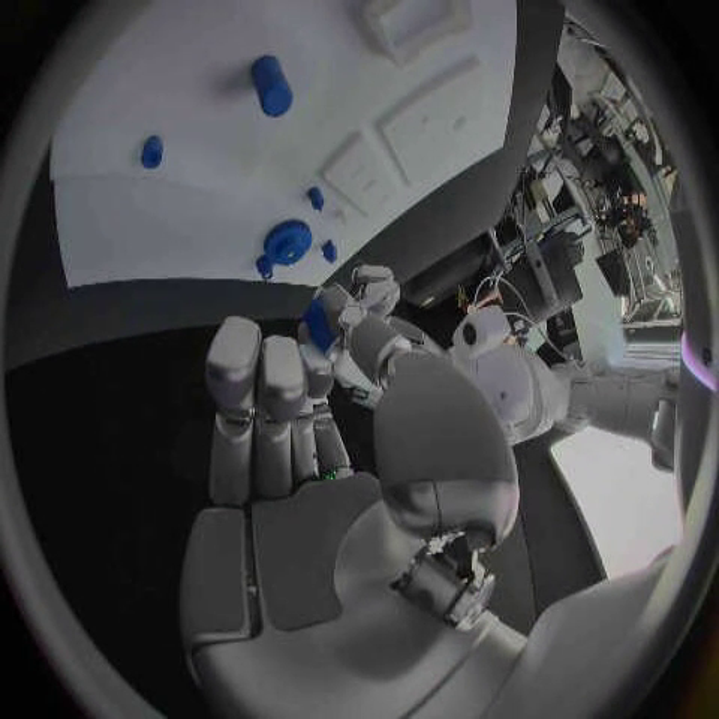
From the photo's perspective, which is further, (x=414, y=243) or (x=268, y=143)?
(x=414, y=243)

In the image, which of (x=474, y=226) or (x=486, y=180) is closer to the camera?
(x=486, y=180)

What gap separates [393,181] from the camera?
0.676 feet

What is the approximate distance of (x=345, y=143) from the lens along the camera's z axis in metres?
0.14

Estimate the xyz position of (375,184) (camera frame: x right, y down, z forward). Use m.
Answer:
(0.025, -0.160, 0.199)

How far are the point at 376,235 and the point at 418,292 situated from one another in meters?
1.29

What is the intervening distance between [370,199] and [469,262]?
1378mm

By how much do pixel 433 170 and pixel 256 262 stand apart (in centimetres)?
24.9

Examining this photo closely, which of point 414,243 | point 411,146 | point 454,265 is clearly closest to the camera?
point 411,146

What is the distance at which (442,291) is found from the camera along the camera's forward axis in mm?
1583

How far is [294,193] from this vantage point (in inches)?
6.68

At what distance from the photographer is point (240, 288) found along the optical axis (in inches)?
10.88

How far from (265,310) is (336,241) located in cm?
19.6

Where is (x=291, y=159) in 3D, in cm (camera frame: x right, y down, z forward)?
(-5.2, -13.3, 13.2)

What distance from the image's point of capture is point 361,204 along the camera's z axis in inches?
8.80

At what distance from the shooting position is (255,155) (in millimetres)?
110

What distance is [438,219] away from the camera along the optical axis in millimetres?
348

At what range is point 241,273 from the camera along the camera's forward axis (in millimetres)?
235

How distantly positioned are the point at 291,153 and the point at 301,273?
0.20 m

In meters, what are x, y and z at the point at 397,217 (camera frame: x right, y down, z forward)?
(0.073, -0.186, 0.297)

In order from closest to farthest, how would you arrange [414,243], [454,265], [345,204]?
[345,204] → [414,243] → [454,265]

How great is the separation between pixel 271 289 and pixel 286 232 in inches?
5.86

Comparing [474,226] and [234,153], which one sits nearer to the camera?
[234,153]
